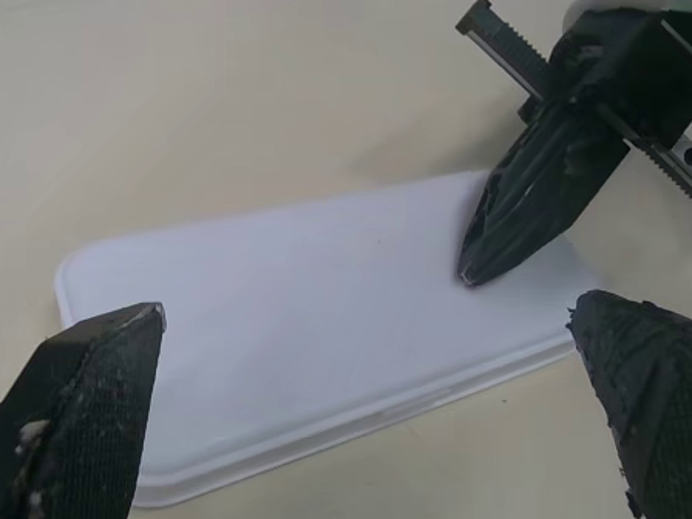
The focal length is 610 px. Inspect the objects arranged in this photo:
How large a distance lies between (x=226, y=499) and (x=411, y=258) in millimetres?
106

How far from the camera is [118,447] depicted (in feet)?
0.26

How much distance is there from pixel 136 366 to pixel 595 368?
7.1 cm

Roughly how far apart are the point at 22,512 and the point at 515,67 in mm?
223

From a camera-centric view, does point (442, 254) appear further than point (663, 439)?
Yes

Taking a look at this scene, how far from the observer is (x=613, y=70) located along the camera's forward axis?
0.657ft

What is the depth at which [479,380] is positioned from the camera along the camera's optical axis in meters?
0.22

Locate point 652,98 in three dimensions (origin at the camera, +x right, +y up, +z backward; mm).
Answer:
(99, 52, -201)

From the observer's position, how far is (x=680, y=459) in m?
0.08

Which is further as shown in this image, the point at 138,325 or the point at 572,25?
the point at 572,25

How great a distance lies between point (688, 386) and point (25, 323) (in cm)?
19.6

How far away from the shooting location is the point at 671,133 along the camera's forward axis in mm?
205

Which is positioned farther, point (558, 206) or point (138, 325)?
point (558, 206)

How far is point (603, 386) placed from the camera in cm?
9.5

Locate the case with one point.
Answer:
[294,342]

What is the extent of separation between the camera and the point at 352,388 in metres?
0.20

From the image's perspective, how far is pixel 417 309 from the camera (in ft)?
0.72

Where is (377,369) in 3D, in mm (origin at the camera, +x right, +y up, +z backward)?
(11, -37, -204)
